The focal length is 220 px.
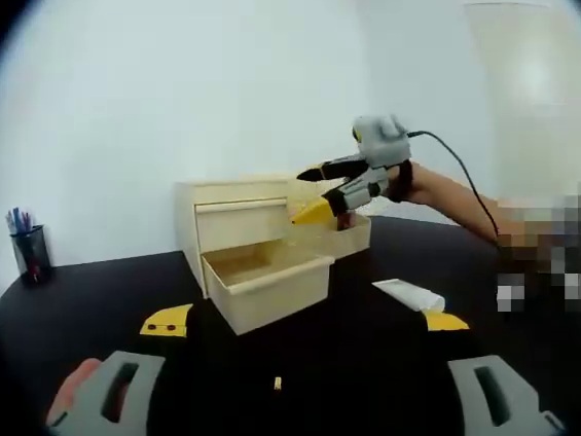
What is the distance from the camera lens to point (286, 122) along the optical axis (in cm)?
54.9

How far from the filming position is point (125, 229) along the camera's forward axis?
1.187ft

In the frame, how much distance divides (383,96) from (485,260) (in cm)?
71.0

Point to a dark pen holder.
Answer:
(29,252)

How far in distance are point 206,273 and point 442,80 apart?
2.856ft

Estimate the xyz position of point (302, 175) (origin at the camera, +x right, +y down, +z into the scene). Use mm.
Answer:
(21, -74, 375)

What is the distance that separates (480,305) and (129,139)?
65.0 cm

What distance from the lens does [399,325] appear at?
0.188m

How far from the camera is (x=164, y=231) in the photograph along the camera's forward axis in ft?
1.362

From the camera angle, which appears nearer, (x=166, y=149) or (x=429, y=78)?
(x=166, y=149)

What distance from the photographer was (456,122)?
521 mm

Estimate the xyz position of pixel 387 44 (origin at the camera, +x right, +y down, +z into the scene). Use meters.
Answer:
(0.383, -0.720, 0.621)

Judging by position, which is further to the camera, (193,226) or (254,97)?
(254,97)

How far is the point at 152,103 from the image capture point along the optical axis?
1.137 ft

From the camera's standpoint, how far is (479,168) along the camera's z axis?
1.615 ft

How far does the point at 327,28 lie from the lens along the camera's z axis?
56.4 cm

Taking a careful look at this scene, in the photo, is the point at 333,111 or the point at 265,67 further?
the point at 333,111

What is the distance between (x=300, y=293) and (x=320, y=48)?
737mm

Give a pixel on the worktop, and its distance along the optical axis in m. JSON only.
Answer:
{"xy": [387, 367], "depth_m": 0.134}
